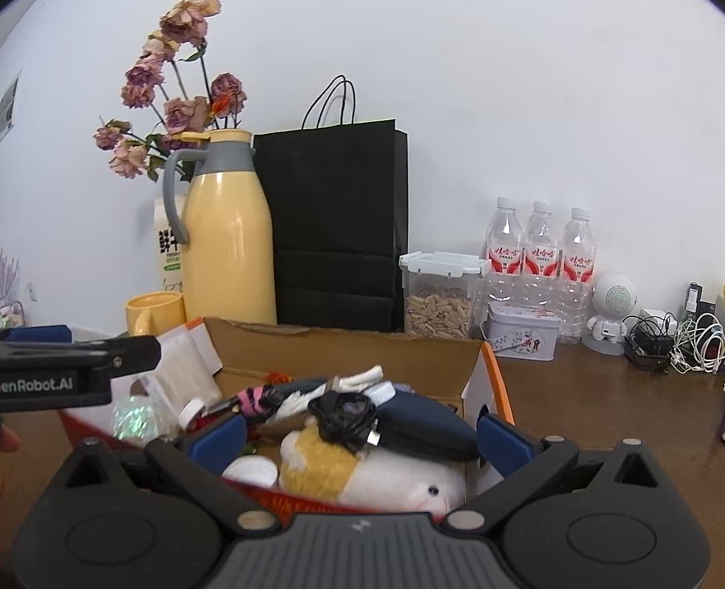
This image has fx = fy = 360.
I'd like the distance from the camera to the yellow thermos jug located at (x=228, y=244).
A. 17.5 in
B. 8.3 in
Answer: A.
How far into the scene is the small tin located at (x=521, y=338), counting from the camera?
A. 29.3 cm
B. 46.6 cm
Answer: B.
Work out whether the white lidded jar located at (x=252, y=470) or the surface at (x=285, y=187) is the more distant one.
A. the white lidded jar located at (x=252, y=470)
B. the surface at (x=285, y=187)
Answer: B.
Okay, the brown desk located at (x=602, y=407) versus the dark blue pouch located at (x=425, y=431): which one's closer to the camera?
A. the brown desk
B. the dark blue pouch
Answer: B.
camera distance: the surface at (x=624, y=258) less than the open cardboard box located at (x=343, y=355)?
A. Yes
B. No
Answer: B.
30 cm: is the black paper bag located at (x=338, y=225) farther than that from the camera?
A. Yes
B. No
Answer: A.
